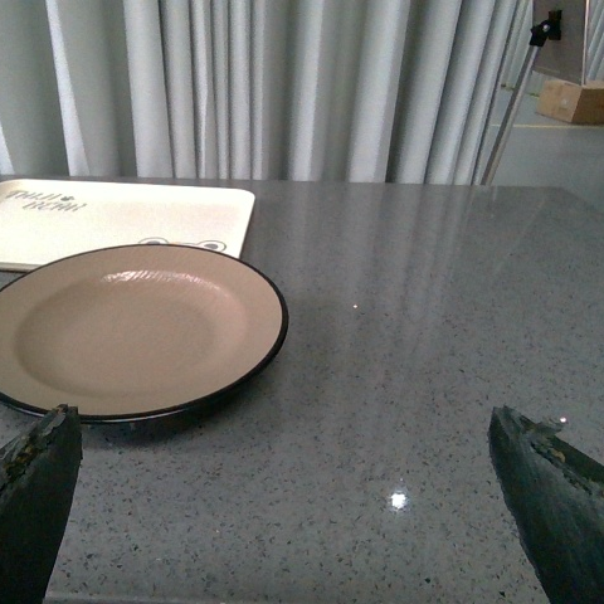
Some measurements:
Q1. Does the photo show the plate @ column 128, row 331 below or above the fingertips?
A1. In the photo, the plate @ column 128, row 331 is above the fingertips.

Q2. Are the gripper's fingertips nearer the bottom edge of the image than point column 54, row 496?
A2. No.

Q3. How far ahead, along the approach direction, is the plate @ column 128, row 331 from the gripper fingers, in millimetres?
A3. Estimated 255mm.

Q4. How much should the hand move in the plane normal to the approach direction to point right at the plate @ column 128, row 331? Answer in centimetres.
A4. It's 9.2cm to the left and 14.3cm down.

